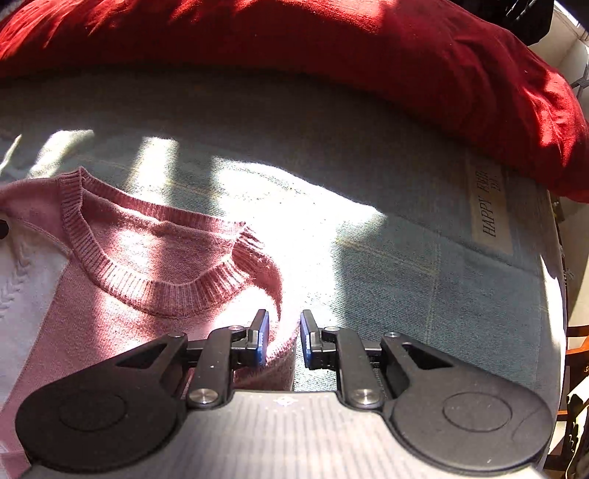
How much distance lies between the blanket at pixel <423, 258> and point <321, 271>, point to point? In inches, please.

4in or so.

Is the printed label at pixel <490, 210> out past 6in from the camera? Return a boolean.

True

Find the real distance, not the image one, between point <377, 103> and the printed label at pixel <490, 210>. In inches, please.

It comes to 8in.

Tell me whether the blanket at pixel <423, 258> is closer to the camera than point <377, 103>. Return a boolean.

True

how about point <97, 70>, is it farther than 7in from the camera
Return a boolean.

True

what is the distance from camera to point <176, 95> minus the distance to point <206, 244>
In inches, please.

I'd say 3in.

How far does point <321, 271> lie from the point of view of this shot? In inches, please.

9in.

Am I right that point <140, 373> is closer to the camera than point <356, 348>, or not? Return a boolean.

True

